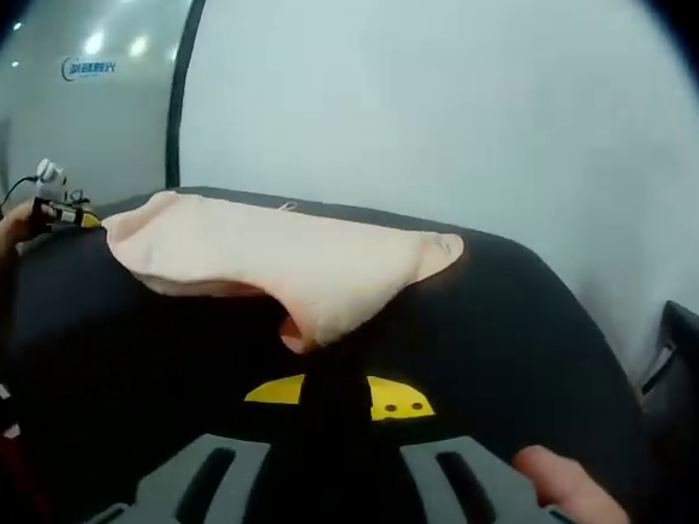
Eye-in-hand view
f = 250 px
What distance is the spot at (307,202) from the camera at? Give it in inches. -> 24.9
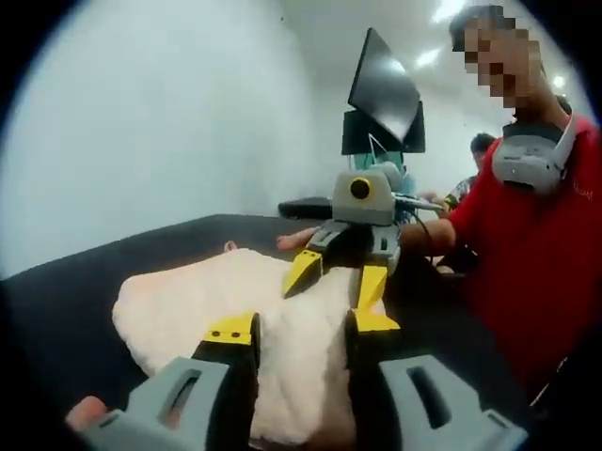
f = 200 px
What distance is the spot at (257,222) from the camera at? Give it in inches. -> 25.0
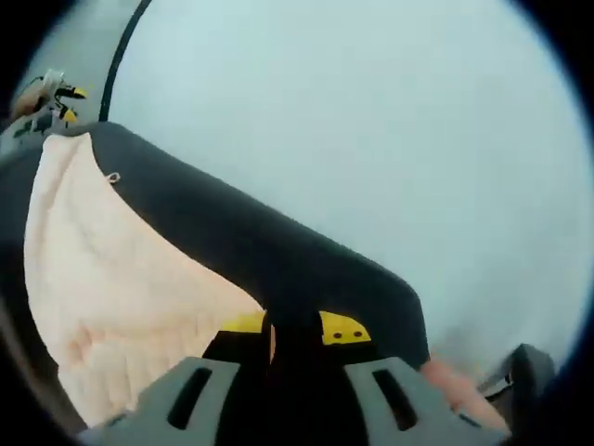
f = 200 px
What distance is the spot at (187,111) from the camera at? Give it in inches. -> 13.5
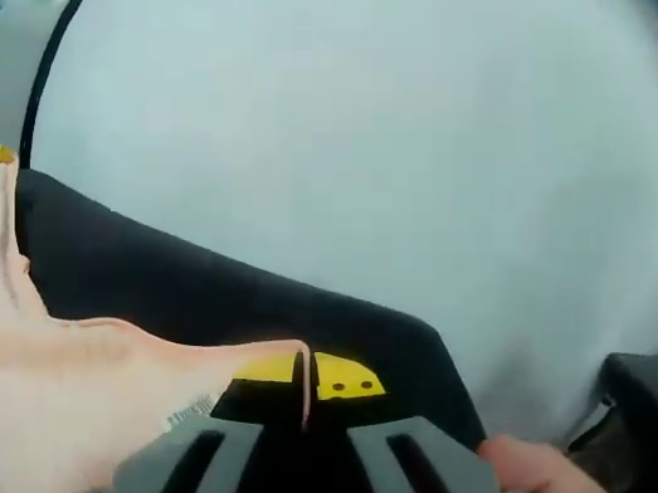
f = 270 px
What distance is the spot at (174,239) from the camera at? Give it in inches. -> 15.3
